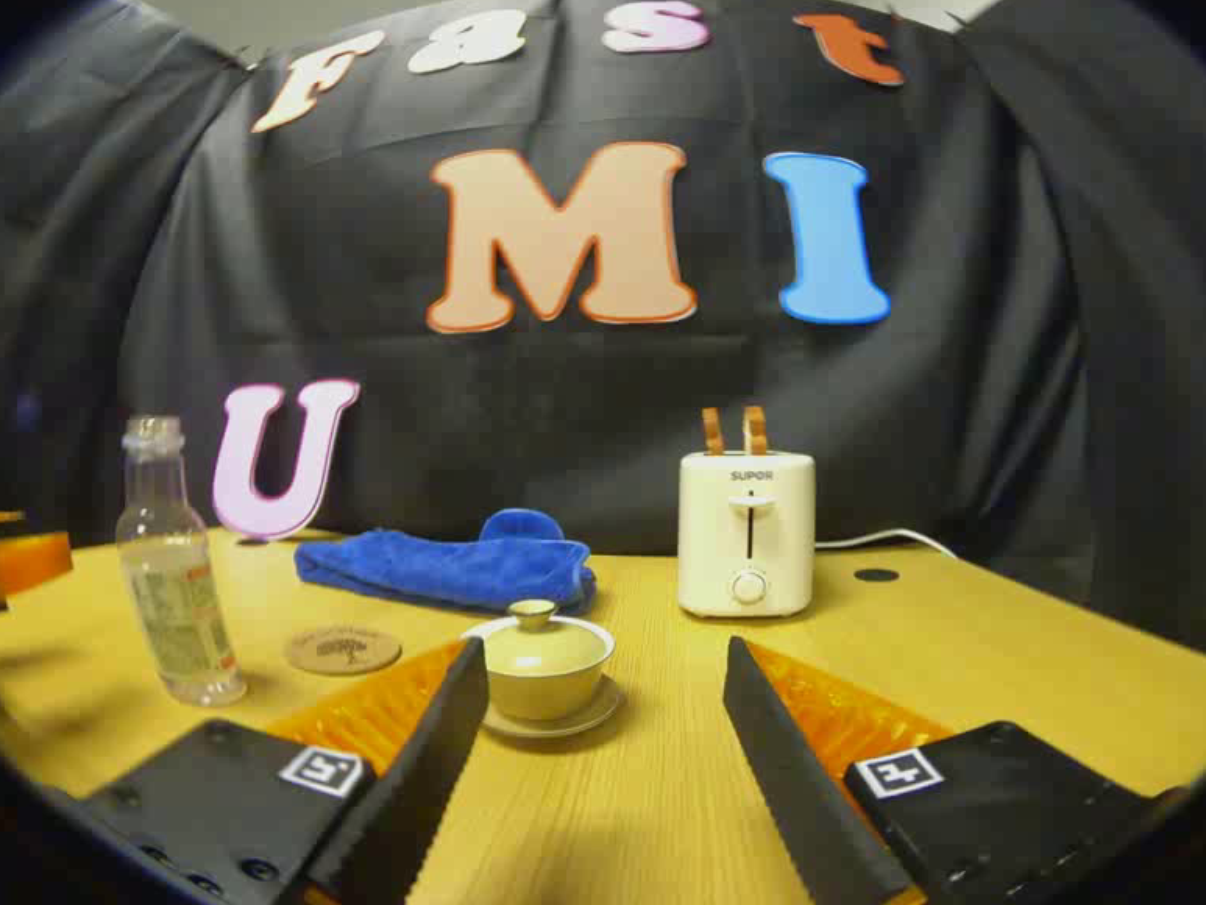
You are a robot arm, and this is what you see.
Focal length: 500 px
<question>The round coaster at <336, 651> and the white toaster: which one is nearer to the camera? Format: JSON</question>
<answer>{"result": "round coaster"}</answer>
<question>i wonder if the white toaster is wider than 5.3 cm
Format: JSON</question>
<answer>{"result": true}</answer>
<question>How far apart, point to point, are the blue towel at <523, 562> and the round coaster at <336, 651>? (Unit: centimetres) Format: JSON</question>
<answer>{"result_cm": 22.2}</answer>
